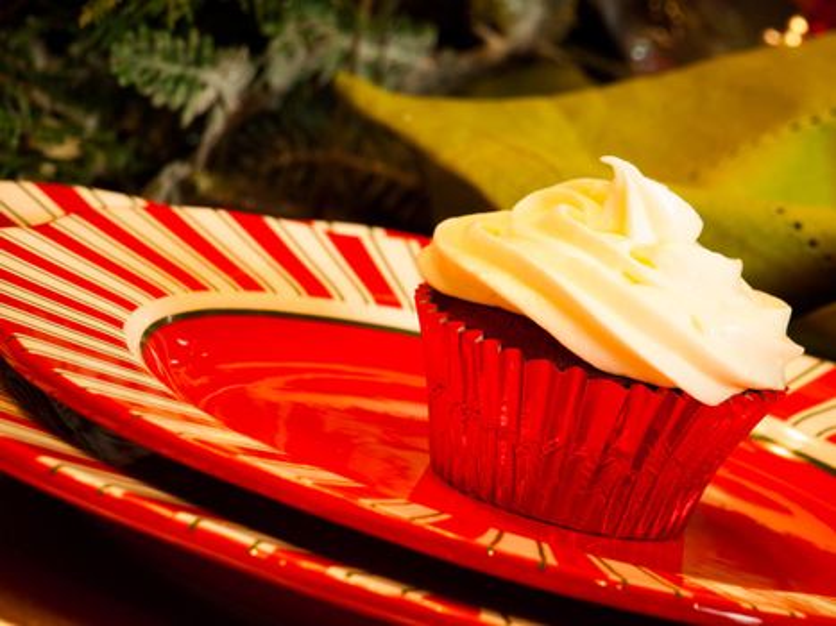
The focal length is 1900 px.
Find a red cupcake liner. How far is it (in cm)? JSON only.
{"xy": [570, 435], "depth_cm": 35.5}
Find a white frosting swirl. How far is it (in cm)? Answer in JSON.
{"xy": [620, 283], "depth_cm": 34.5}
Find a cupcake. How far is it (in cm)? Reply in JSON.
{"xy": [591, 355], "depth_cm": 34.4}
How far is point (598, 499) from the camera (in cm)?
35.7
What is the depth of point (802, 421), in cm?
40.6
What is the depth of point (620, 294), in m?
0.345
